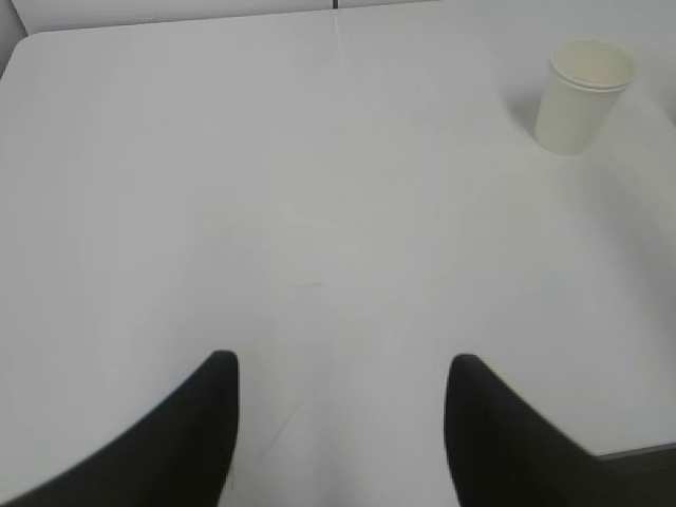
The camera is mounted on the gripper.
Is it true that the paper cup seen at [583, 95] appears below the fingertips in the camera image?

no

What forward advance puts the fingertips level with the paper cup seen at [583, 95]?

~36.0 centimeters

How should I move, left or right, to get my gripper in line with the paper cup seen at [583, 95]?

right

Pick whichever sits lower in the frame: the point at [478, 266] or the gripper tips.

the gripper tips

